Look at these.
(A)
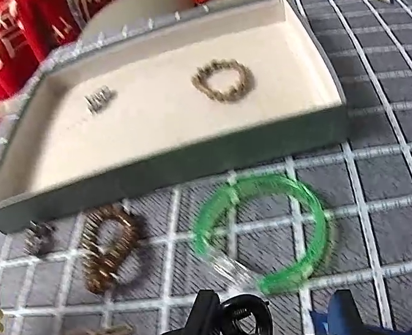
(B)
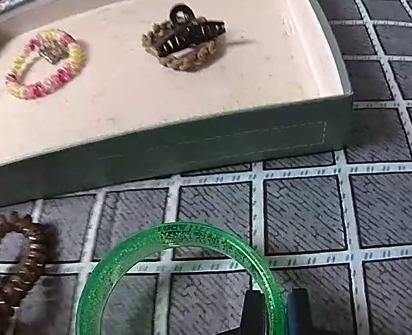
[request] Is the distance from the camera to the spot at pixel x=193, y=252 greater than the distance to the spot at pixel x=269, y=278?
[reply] yes
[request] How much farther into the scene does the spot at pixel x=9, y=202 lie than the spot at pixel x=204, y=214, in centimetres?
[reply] 2.6 centimetres
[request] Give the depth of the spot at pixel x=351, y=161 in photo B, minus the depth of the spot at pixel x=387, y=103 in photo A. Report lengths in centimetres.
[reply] -9.1 centimetres
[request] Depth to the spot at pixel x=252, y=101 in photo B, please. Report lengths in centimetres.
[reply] 20.2 centimetres
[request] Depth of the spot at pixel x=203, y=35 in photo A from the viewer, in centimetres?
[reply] 40.0 centimetres
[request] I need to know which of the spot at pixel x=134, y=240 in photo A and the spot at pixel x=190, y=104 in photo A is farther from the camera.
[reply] the spot at pixel x=190, y=104 in photo A
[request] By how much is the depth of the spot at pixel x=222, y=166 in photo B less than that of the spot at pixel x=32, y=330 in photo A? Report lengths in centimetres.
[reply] 3.9 centimetres
